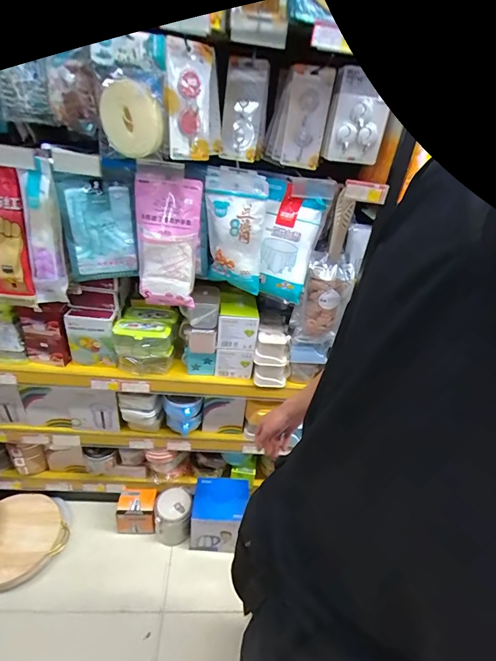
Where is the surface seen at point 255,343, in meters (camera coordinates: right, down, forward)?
(0.022, 0.042, 1.094)

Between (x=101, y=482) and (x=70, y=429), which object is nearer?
(x=70, y=429)

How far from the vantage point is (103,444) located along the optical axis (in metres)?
1.25

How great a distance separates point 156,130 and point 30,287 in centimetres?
50.7

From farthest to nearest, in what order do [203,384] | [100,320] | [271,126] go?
[203,384] → [100,320] → [271,126]

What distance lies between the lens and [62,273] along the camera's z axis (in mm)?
919

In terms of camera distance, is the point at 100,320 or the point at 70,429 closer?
the point at 100,320

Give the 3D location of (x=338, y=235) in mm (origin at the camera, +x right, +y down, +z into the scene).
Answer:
(236, -247, 920)

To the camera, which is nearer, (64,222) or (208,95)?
(208,95)

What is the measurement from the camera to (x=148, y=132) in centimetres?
71.8

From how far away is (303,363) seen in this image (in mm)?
1164

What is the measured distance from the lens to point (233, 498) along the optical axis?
1314 mm

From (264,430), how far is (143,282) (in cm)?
51.6

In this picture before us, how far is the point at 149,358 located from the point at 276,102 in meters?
0.79

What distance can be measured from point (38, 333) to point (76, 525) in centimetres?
77.2

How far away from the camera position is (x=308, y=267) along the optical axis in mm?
961

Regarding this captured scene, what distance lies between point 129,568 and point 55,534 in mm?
292

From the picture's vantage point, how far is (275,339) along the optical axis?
3.553 feet

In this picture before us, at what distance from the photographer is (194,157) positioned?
30.77 inches

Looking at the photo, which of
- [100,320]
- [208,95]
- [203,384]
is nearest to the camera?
[208,95]

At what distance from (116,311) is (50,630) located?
1.00 meters

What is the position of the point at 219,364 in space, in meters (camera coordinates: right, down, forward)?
(-0.090, 0.109, 1.133)

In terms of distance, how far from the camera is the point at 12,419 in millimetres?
1186
